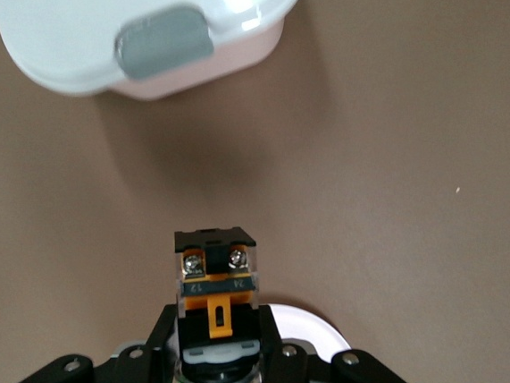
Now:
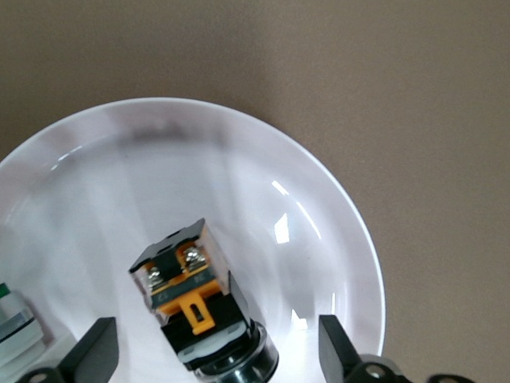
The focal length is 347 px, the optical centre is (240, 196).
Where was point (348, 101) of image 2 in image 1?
[323, 282]
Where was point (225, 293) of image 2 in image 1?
moved
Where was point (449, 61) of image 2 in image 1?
[360, 254]
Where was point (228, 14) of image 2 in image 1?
[265, 263]
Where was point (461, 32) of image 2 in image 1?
[361, 242]
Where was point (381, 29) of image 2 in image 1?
[327, 251]
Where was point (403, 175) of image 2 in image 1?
[356, 305]
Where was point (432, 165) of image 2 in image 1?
[368, 298]
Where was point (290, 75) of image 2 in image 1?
[297, 279]
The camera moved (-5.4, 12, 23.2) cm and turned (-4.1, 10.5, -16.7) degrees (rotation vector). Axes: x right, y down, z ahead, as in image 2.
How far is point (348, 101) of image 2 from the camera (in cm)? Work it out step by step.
Same point in image 1: (323, 282)
Lens distortion: small
With the camera's turn undone = (323, 282) rotated by (4.1, -10.5, 16.7) degrees = (235, 265)
Shift in y = 265 - 101 = 164 px
Pixels from centre = 265 - 196 = 69 px
Depth = (focal length * move down - pixels from centre * move ahead) / shift = (347 * 12 - 69 * 23.2) / 164 = (4164 - 1600.8) / 164 = 2563.2 / 164 = 15.6 cm
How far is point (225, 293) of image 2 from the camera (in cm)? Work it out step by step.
Same point in image 1: it moved, so can't triangulate
Depth ~ 12.2 cm
